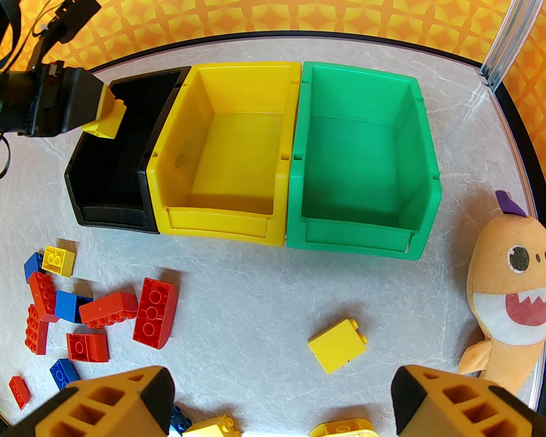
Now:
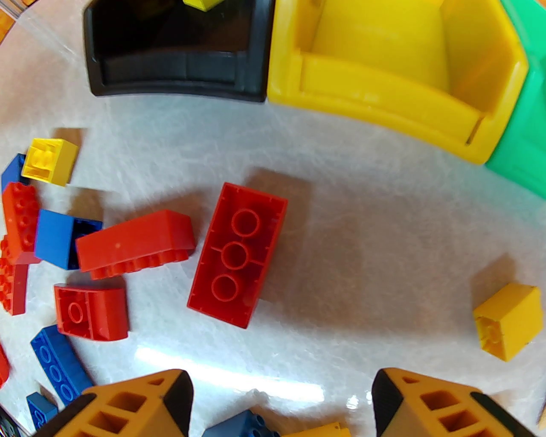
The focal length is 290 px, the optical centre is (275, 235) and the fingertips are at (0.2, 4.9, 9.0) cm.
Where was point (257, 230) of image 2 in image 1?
[160, 300]
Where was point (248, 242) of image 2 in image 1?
[157, 306]
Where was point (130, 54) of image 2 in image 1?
[94, 206]
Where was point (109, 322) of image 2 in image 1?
[97, 352]
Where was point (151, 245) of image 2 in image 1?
[114, 308]
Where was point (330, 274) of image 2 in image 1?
[205, 322]
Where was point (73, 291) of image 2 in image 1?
[77, 335]
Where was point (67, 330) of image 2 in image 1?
[74, 358]
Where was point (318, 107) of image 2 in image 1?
[185, 234]
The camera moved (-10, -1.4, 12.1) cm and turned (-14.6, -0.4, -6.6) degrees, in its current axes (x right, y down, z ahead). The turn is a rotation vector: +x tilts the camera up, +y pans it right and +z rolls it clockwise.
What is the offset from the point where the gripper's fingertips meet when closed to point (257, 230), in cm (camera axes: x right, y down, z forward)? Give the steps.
Match in image 1: (160, 300)
Lens distortion: too large to triangulate
Estimated depth ≈ 13.4 cm
Right of the camera = (x − centre x) × depth / focal length = (257 − 275) × 13.4 / 290 = -0.8 cm
Down from the camera = (y − centre y) × depth / focal length = (230 − 235) × 13.4 / 290 = -0.2 cm
Offset = (right, down, depth) − fingertips = (-0.8, -0.2, 13.4) − (0.2, 4.9, 9.0) = (-1.0, -5.1, 4.4) cm
If I closed now, would that point be between the fingertips? no
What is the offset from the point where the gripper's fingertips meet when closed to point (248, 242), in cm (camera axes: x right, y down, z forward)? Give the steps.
Match in image 1: (157, 306)
Lens distortion: too large to triangulate
Estimated depth ≈ 13.9 cm
Right of the camera = (x − centre x) × depth / focal length = (248 − 275) × 13.9 / 290 = -1.3 cm
Down from the camera = (y − centre y) × depth / focal length = (242 − 235) × 13.9 / 290 = 0.3 cm
Offset = (right, down, depth) − fingertips = (-1.3, 0.3, 13.9) − (0.2, 4.9, 9.0) = (-1.5, -4.6, 4.9) cm
If I closed now, would that point be between the fingertips? no
